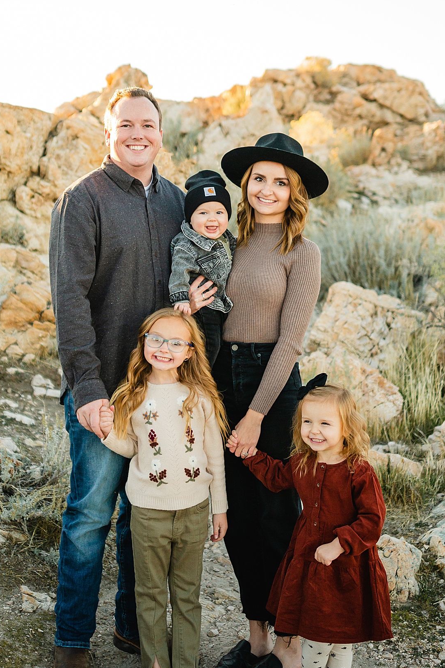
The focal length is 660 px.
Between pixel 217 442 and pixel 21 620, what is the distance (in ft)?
4.29

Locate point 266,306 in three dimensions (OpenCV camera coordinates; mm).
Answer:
(188, -119, 2813)

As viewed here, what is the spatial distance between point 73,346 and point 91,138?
239 inches

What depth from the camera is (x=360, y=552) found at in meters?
2.47

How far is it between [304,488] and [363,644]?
1.14 m

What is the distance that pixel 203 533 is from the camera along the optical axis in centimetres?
282

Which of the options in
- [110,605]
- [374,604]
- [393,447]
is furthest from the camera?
[393,447]

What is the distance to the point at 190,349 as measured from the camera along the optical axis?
2718 millimetres

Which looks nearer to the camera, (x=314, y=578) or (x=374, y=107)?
(x=314, y=578)

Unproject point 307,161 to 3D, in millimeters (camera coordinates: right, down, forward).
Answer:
(362, -737, 2807)

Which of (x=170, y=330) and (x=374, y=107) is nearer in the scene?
(x=170, y=330)

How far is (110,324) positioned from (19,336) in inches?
155

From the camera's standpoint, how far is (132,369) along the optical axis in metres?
2.70

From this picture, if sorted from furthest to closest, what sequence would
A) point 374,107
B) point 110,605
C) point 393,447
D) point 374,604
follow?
point 374,107 > point 393,447 > point 110,605 > point 374,604

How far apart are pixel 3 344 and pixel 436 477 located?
157 inches

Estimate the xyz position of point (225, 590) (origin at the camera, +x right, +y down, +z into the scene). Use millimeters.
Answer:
(15, 1443, 3772)

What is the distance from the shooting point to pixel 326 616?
2546mm

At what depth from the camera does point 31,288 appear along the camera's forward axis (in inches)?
265

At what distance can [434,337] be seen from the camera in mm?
6343

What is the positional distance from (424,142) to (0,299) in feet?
34.2

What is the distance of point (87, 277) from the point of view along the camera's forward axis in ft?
8.57

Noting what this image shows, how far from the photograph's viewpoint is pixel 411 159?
13703 millimetres

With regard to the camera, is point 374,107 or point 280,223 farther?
point 374,107
